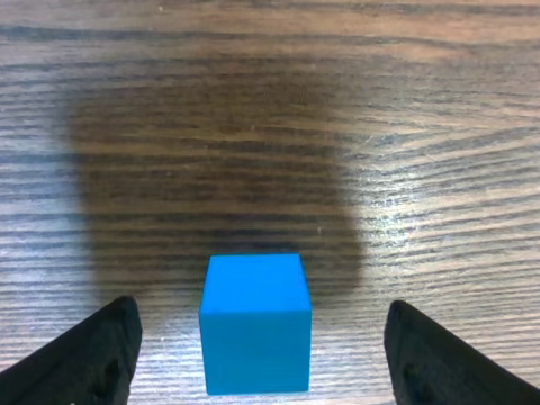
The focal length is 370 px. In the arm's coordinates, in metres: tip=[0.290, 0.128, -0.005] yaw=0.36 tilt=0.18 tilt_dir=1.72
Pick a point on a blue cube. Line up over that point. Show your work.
Blue cube: at (255, 322)
Going straight down, the gripper lands at: (261, 319)
Offset right in the picture ≈ -0.002 m
Offset up in the picture ≈ 0.009 m
Picture right, in the arm's axes = (cos(yaw), sin(yaw)) = (cos(0.36), sin(0.36)) = (0.936, 0.352)
Picture up, in the arm's axes = (-sin(yaw), cos(yaw)) = (-0.352, 0.936)
Move = offset right · picture right + offset up · picture up = -0.002 · (0.936, 0.352) + 0.009 · (-0.352, 0.936) = (-0.005, 0.008) m
Goal = tip + move = (0.290, 0.128) + (-0.005, 0.008) = (0.285, 0.136) m
Length of the move = √((-0.005)² + 0.008²) = 0.009 m
Lined up before moving (within 0.02 m)? 0.009 < 0.02, so yes
